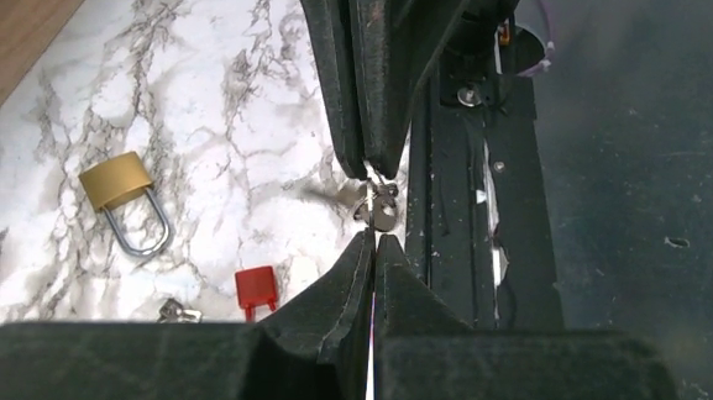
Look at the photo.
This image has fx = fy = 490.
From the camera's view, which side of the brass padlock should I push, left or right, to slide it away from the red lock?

right

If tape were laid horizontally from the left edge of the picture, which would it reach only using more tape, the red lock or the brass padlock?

the red lock

